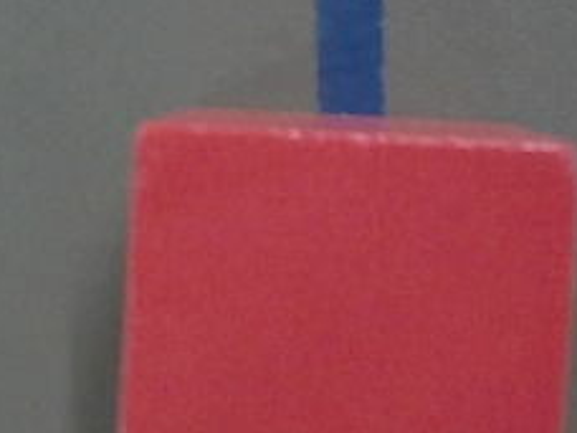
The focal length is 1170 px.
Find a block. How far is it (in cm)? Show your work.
Location: (350, 330)
Edges: (126, 336), (565, 365)
Size in pixels = √((565 − 126)² + (365 − 336)²) = 440 px
True size ≈ 4.8 cm
Distance = focal length × true size / size in pixels = 1170 × 4.8 / 440 = 12.8 cm
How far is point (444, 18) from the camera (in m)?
0.174
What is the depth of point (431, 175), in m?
0.126
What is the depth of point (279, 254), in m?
0.128
